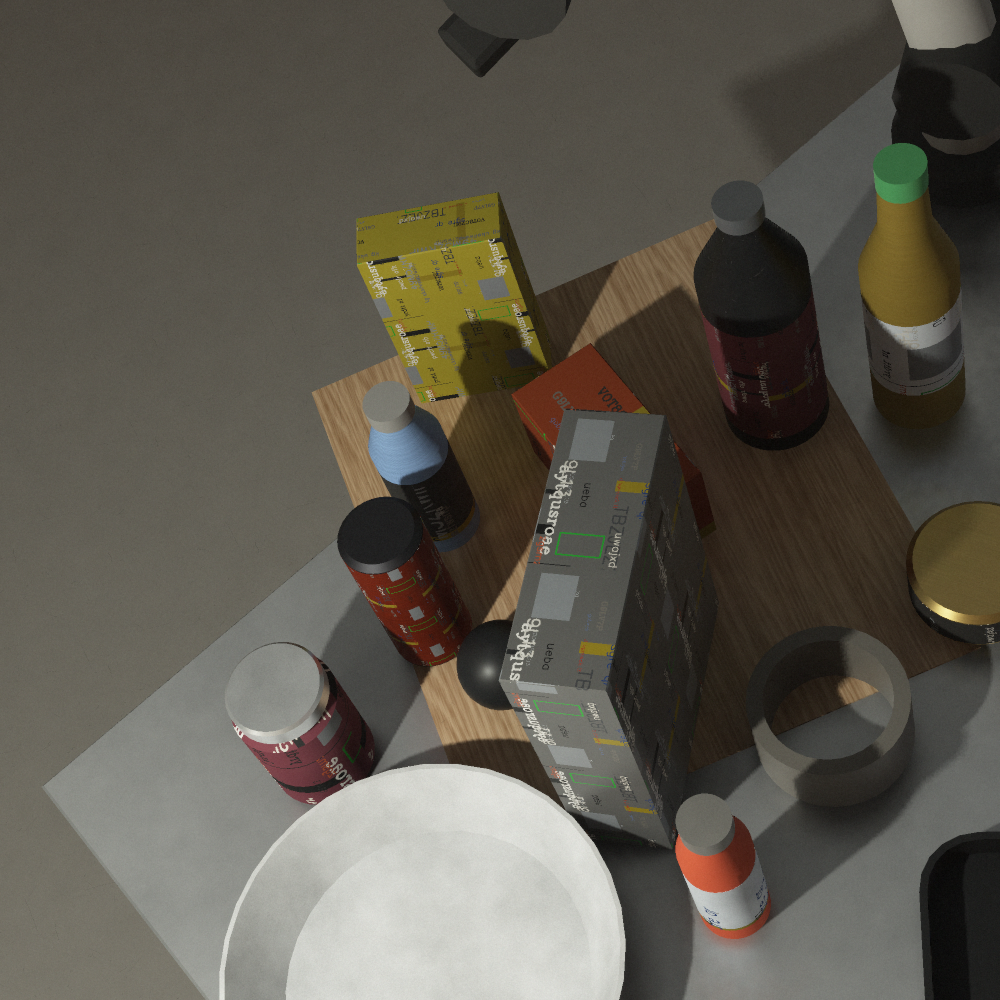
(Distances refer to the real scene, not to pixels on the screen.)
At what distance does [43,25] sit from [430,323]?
1.82m

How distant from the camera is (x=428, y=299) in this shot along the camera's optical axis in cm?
128.2

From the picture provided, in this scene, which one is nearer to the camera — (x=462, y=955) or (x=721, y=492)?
(x=462, y=955)

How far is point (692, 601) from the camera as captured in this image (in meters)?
1.17

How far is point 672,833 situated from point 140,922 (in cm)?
111.2

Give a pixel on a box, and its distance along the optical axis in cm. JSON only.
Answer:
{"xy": [454, 297], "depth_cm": 128.1}

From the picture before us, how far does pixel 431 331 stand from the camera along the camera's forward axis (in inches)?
51.62

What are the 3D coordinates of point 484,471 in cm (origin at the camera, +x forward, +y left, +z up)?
(134.2, 1.1, 1.9)

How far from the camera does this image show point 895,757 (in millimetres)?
1139

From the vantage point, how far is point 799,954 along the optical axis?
112.6 centimetres

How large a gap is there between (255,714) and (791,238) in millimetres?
426

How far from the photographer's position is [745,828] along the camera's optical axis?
107.0cm

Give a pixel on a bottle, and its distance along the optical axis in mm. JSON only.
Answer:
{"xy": [761, 323], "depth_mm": 1178}

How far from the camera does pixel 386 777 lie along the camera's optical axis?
119.1 cm

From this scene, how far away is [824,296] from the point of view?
1.35 m

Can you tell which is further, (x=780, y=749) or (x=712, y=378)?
(x=712, y=378)

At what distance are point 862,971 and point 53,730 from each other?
1.37 metres

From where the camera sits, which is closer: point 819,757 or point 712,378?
point 819,757

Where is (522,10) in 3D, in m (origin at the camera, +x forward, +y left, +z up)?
(1.064, -0.012, 0.264)
